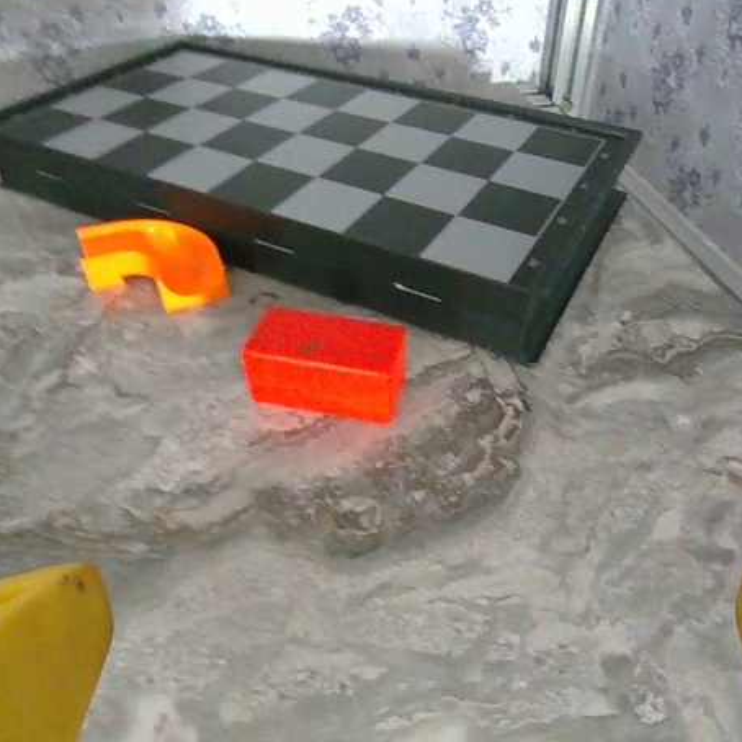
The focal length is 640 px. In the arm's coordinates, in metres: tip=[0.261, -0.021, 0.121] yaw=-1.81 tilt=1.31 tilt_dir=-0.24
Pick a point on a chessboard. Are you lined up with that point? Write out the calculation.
Chessboard: pixel (453, 214)
Spot straight below the gripper: below the picture
Error right in the picture ≈ 0.018 m
Error up in the picture ≈ 0.226 m
Picture right, in the arm's axes = (cos(yaw), sin(yaw)) = (cos(-1.81), sin(-1.81)) = (-0.237, -0.972)
Picture up, in the arm's axes = (-sin(yaw), cos(yaw)) = (0.972, -0.237)
Move = error right * picture right + error up * picture up = 0.018 * (-0.237, -0.972) + 0.226 * (0.972, -0.237) = (0.215, -0.071) m
New position = tip + move = (0.261, -0.021) + (0.215, -0.071) = (0.476, -0.092) m
Length of the move = sqrt(0.215^2 + (-0.071)^2) = 0.226 m
Lined up (within 0.02 m)? 0.226 >= 0.02, so no
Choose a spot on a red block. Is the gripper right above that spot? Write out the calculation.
Red block: pixel (329, 365)
Spot straight below the gripper: below the picture
Error right in the picture ≈ -0.034 m
Error up in the picture ≈ 0.135 m
Picture right, in the arm's axes = (cos(yaw), sin(yaw)) = (cos(-1.81), sin(-1.81)) = (-0.237, -0.972)
Picture up, in the arm's axes = (-sin(yaw), cos(yaw)) = (0.972, -0.237)
Move = error right * picture right + error up * picture up = -0.034 * (-0.237, -0.972) + 0.135 * (0.972, -0.237) = (0.139, 0.001) m
New position = tip + move = (0.261, -0.021) + (0.139, 0.001) = (0.400, -0.020) m
Length of the move = sqrt(0.139^2 + 0.001^2) = 0.139 m
Lined up (within 0.02 m)? 0.139 >= 0.02, so no
